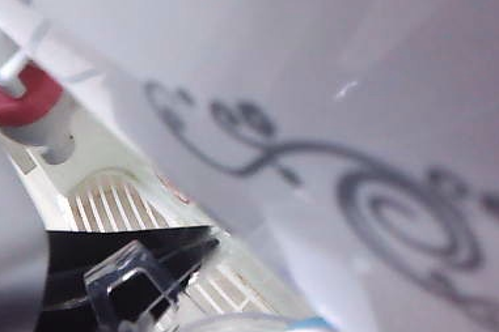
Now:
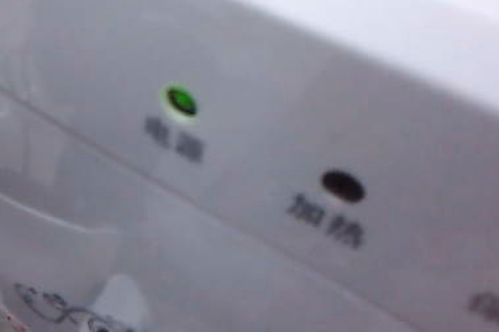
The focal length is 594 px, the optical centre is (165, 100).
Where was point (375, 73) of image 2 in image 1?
out of view
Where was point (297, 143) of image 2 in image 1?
out of view
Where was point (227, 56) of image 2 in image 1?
out of view
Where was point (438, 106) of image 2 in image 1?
out of view
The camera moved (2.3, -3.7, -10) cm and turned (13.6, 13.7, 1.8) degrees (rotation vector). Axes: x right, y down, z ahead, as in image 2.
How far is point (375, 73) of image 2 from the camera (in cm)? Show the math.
Match in image 1: out of view, so can't triangulate
Depth by eye ≈ 6.3 cm
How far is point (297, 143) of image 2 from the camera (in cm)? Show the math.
Match in image 1: out of view, so can't triangulate
Depth by eye ≈ 7.4 cm
